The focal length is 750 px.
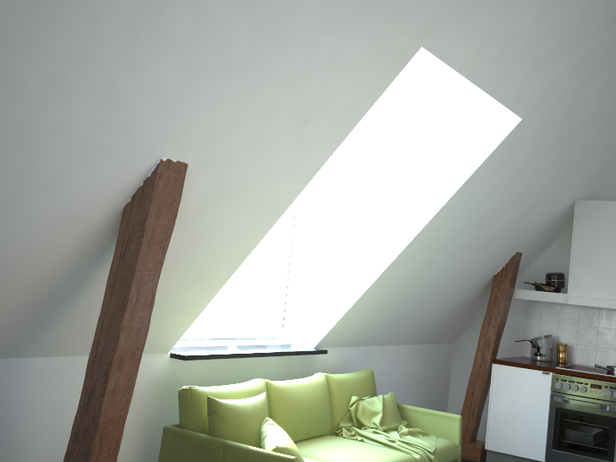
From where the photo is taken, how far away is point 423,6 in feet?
10.9

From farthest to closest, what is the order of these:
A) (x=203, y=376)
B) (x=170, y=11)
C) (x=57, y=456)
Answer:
(x=203, y=376) → (x=57, y=456) → (x=170, y=11)

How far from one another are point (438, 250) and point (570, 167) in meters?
1.33

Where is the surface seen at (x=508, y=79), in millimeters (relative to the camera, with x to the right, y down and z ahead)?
(1145, -866, 4224)

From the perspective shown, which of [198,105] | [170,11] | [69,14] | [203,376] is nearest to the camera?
[69,14]

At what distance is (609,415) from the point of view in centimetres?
579

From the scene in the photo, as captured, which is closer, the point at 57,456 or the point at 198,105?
the point at 198,105

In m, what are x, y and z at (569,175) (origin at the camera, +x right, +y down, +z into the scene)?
(2.09, -0.44, 5.90)

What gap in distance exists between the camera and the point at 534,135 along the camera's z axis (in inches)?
196

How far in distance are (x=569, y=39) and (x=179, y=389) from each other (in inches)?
116

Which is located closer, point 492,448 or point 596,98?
point 596,98

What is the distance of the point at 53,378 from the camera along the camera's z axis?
143 inches

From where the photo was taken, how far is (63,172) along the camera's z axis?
282 centimetres

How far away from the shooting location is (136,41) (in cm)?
258

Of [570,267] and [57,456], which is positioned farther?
[570,267]

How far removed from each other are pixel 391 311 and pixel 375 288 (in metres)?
0.57

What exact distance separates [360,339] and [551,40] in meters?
2.71

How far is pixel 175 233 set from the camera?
3.48 metres

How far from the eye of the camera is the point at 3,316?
10.5 feet

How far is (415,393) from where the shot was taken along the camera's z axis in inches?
267

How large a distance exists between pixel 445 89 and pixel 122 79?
212 centimetres

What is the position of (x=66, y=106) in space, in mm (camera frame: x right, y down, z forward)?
(-820, -425, 2609)

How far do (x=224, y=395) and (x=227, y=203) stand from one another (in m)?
1.16
